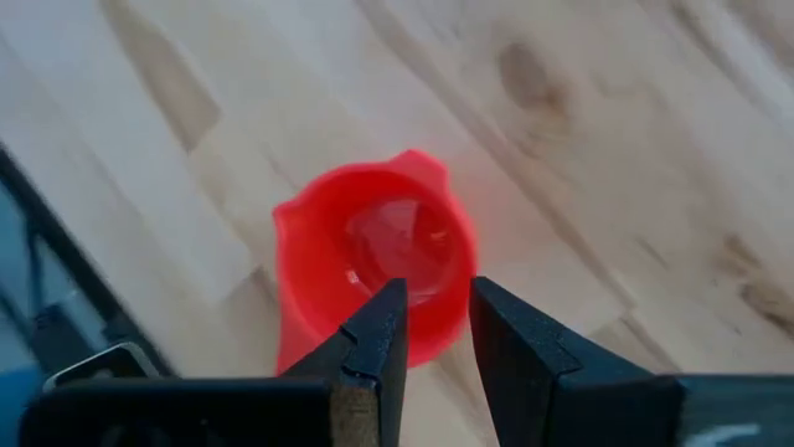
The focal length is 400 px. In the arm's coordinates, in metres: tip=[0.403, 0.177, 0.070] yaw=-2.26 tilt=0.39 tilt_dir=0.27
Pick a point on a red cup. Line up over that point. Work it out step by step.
Red cup: at (374, 227)
Going straight down, the gripper lands at: (482, 244)
Gap right in the image ≈ -0.047 m
Gap up in the image ≈ 0.007 m
Image right, in the arm's axes = (cos(yaw), sin(yaw)) = (cos(-2.26), sin(-2.26)) = (-0.636, -0.772)
Image up, in the arm's axes = (-sin(yaw), cos(yaw)) = (0.772, -0.636)
Move = gap right * image right + gap up * image up = -0.047 * (-0.636, -0.772) + 0.007 * (0.772, -0.636) = (0.035, 0.032) m
Target = tip + move = (0.403, 0.177) + (0.035, 0.032) = (0.438, 0.209) m
Length of the move = sqrt(0.035^2 + 0.032^2) = 0.047 m
Lined up before the move (within 0.02 m)? 0.047 >= 0.02, so no
